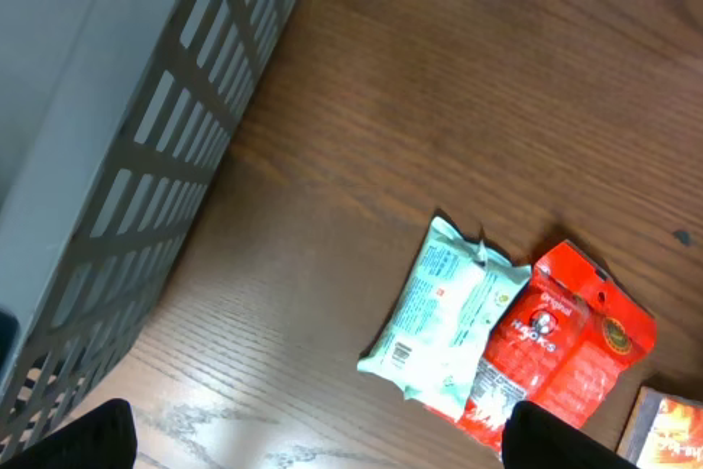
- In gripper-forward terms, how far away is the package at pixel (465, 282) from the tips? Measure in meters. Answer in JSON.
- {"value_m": 0.232}
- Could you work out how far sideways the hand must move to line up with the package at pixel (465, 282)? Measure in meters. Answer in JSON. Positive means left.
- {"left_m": -0.109}
